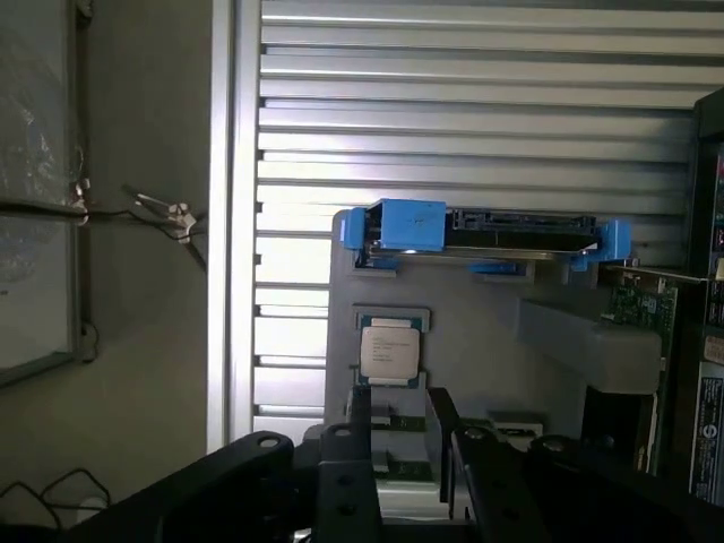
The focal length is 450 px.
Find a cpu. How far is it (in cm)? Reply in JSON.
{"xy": [394, 348], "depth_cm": 32.6}
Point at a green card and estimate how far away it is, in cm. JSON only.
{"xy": [638, 306], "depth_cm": 28.4}
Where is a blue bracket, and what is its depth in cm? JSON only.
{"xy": [407, 225], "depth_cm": 18.2}
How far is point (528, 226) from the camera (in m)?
0.187
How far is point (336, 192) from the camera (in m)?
0.342
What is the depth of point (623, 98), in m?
0.333
